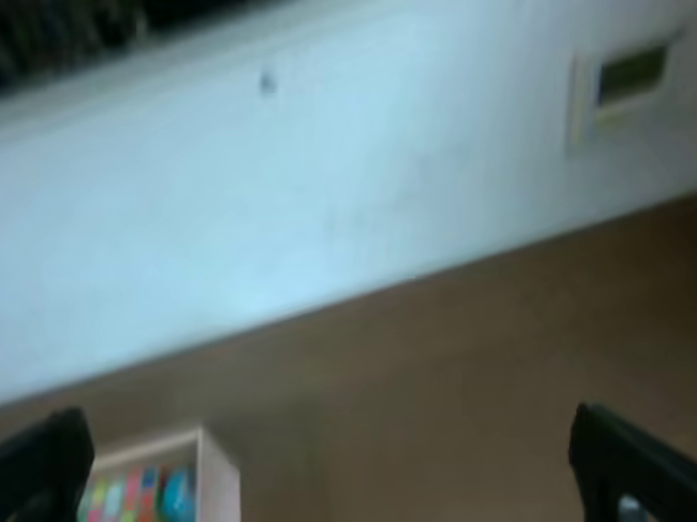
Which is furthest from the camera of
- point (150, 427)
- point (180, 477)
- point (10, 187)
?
point (150, 427)

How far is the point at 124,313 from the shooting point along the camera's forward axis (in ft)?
2.122

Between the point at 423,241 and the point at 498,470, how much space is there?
313mm

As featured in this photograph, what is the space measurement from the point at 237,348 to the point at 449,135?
0.406 metres

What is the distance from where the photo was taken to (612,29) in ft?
1.769

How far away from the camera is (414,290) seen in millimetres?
681

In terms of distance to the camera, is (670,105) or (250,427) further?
(670,105)

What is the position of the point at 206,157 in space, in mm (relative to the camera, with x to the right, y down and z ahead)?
(-165, -121, 538)

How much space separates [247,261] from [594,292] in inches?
17.68

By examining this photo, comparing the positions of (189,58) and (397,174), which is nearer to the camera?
(189,58)

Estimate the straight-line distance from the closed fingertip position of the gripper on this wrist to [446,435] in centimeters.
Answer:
45.4

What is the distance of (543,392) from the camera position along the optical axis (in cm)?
52.3

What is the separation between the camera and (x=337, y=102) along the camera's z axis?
0.531 metres

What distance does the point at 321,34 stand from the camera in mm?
485

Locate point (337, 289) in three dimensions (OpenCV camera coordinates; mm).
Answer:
(-17, 42, 695)

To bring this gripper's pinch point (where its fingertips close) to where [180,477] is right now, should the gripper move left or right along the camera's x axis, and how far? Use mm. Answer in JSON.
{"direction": "left", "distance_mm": 163}

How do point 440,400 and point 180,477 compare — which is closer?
point 180,477

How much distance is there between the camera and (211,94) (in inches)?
19.65

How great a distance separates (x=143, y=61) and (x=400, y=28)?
0.883 ft

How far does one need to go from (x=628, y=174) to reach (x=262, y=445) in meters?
0.603

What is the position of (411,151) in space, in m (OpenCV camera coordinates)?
(0.077, -0.135, 0.587)

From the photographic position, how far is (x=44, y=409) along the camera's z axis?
65.7 centimetres

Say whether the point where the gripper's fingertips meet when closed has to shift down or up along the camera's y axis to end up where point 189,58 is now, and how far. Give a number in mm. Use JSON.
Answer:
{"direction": "up", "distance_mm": 244}

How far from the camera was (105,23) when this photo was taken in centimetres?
44.0

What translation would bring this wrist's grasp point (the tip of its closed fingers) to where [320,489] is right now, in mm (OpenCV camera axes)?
(-24, 205, 397)

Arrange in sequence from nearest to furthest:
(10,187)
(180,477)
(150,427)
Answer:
1. (180,477)
2. (10,187)
3. (150,427)

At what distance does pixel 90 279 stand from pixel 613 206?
0.736m
